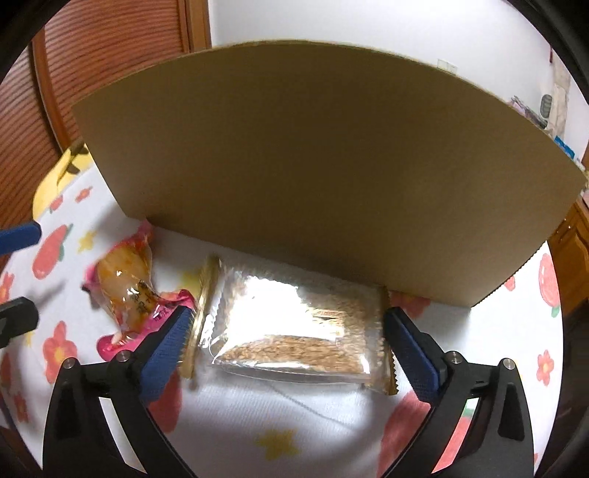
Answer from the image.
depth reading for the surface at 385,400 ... 9.1 centimetres
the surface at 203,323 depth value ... 10.0 centimetres
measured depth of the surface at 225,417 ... 8.7 centimetres
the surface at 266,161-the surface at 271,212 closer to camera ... the surface at 266,161
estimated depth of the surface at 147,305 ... 10.1 centimetres
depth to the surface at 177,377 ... 9.9 centimetres
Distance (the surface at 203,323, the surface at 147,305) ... 3.4 centimetres
